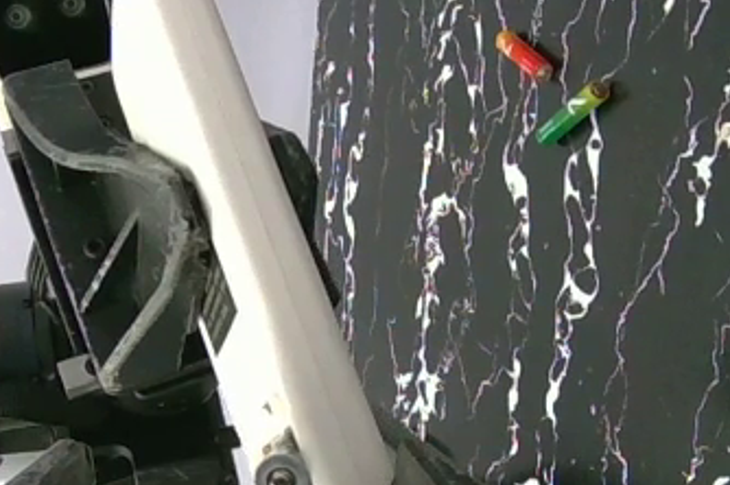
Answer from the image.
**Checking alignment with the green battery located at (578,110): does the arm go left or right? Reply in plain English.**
To reach the green battery located at (578,110), the hand has to go right.

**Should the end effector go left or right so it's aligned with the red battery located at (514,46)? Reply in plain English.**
To center on the red battery located at (514,46), the arm must translate right.

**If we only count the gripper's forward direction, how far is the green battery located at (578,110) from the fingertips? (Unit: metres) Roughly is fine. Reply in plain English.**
Ignoring sideways offset, the green battery located at (578,110) is ahead of the fingertips along the approach axis by 0.25 metres.

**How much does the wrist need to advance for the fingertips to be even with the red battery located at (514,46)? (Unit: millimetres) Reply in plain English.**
Counting only the direction the gripper points, the red battery located at (514,46) is ahead of the jaw tips by 313 millimetres.

